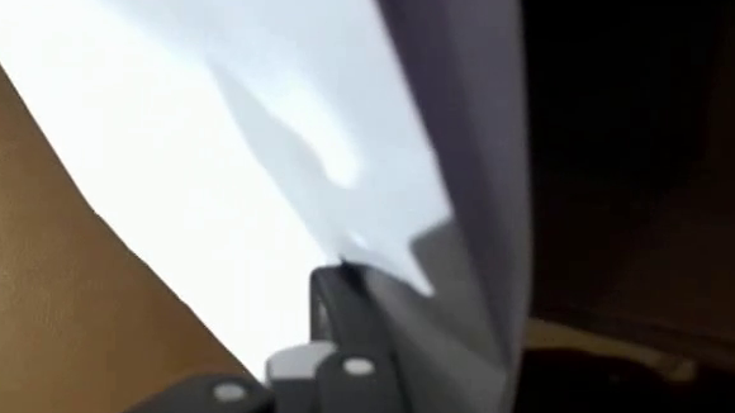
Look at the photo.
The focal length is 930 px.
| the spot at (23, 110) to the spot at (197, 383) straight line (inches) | 10.0 |
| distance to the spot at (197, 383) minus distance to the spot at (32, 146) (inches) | -9.0 |
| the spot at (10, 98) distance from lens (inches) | 13.3 |
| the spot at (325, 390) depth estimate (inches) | 4.9 |
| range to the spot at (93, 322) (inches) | 14.8 |
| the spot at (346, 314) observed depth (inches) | 5.9 |
